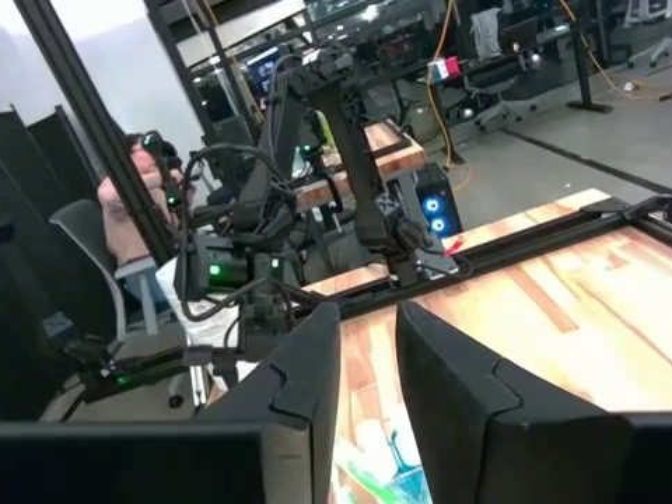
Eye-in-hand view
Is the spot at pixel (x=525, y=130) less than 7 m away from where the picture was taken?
yep
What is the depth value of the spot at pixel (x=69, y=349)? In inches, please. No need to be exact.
~30 in
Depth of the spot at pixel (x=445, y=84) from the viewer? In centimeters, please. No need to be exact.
~408 cm
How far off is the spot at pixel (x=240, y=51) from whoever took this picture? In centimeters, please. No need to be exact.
~439 cm
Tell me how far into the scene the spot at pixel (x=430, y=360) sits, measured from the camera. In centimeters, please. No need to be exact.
~9 cm
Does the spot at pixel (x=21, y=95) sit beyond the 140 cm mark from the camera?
yep
